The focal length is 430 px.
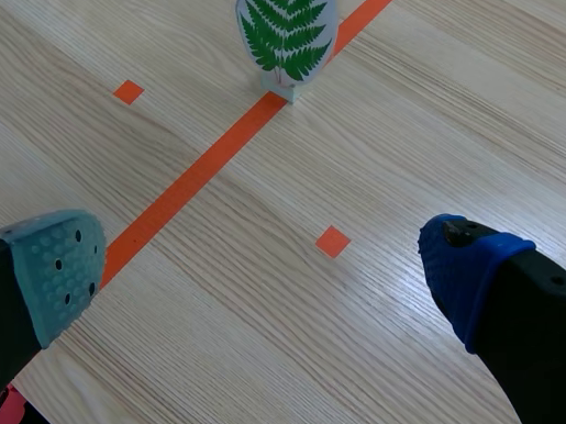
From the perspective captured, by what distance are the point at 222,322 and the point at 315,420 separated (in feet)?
0.30

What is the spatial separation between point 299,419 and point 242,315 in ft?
0.26

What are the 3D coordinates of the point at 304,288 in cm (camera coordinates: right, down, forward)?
(1.6, 5.6, 31.3)

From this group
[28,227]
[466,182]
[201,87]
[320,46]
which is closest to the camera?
[28,227]

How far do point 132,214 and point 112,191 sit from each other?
1.03 inches

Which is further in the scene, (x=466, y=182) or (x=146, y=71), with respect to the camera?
(x=146, y=71)

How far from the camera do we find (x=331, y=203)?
0.34 metres

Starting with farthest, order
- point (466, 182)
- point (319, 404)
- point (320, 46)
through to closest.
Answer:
point (466, 182) > point (320, 46) > point (319, 404)

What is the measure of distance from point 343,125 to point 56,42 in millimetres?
273

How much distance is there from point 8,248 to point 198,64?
340 mm

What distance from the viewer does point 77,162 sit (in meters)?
0.35

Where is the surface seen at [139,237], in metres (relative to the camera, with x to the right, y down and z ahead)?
(-0.107, 0.019, 0.326)

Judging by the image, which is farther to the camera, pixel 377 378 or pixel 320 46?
pixel 320 46

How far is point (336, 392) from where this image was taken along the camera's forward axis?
0.28 metres

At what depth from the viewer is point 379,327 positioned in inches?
11.88

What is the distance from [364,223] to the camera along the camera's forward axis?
0.33m

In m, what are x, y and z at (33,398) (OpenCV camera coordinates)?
(-0.161, 0.121, 0.280)

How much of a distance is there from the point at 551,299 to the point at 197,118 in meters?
0.33

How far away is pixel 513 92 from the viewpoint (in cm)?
38.9

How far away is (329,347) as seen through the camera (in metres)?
0.30

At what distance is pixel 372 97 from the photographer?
38.4cm

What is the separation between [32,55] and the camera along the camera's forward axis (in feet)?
1.29

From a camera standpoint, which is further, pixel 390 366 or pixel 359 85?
pixel 359 85
